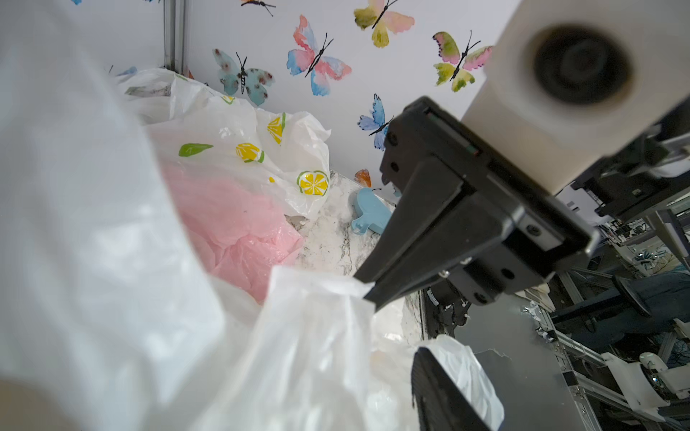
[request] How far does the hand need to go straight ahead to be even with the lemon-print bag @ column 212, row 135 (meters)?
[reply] 0.354 m.
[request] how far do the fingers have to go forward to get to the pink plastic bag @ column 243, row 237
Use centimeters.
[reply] 20.4 cm.
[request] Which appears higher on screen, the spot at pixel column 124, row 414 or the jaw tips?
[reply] The jaw tips.
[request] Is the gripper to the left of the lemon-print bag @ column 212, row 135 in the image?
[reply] No.
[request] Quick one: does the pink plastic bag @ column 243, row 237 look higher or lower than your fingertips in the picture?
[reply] Higher.
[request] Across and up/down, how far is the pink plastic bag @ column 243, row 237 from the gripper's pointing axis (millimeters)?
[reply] Left by 134 mm / down by 71 mm.
